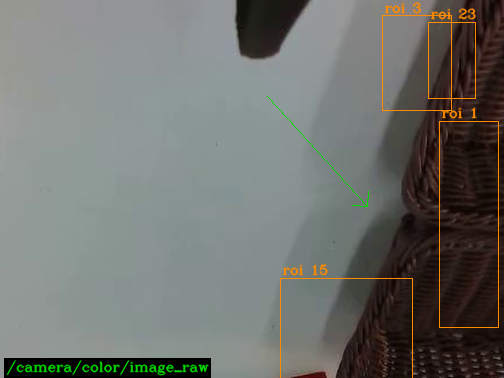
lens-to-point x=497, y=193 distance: 47.1cm
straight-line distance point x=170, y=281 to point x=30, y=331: 13.0cm
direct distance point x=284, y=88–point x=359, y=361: 22.4cm
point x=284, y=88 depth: 45.6cm
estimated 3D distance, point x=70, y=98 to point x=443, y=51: 23.6cm
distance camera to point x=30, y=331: 57.8cm
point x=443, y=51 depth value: 45.2cm
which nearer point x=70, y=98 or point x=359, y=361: point x=70, y=98
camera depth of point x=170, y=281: 55.8cm
